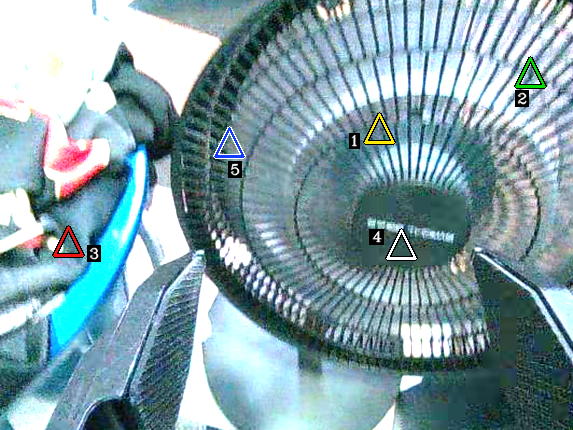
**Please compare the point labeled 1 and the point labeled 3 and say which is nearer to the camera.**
the point labeled 3

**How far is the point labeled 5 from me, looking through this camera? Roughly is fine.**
29 cm

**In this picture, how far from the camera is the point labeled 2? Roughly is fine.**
23 cm

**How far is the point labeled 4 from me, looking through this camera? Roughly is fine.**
30 cm

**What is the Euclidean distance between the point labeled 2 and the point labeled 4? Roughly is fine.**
13 cm

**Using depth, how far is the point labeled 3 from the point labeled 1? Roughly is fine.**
18 cm

